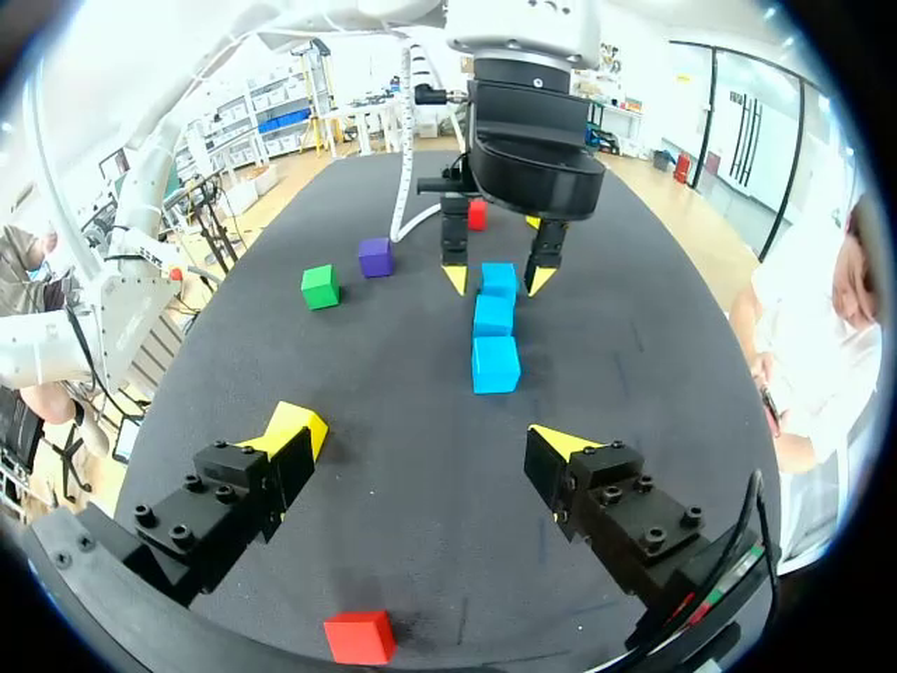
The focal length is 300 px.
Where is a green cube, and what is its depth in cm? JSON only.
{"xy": [318, 281], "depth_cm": 26.6}
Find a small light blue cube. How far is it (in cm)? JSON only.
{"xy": [496, 363], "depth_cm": 19.4}
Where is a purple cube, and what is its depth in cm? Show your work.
Position in the image: (374, 251)
Edges: (372, 238), (379, 276)
Size in pixels = sqrt((379 - 372)**2 + (276 - 238)**2) = 39 px
Physical size ~ 4.0 cm
Depth = focal length * physical size / size in pixels = 300 * 4.0 / 39 = 30.8 cm
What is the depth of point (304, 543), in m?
0.142
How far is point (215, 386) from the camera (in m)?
0.226
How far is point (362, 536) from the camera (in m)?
0.148
